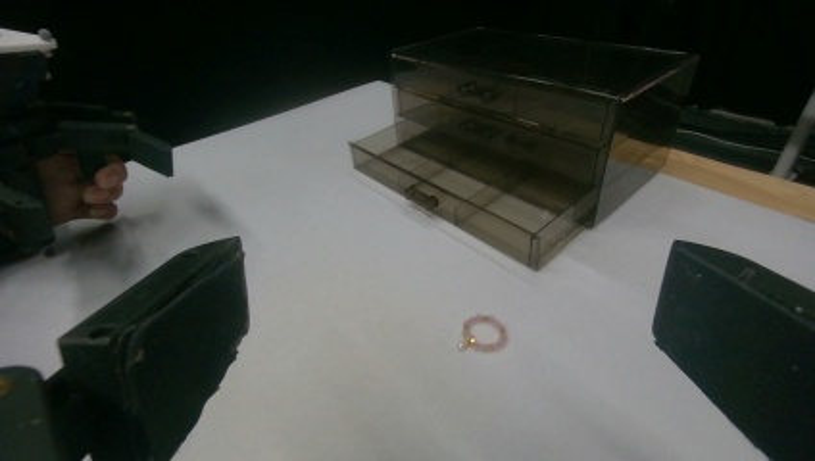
(1) Is the box at (x=525, y=141) over 200 mm across? Write 1 for yes and 0 for no.
Solution: 1
(2) Express, in the camera's frame, the shift needed to bring the drawer at (x=516, y=204) to the location of the box at (x=525, y=141): left/right, up/down, forward/back. Roughly is fine.
Solution: Right by 1 mm, then up by 50 mm, then back by 26 mm
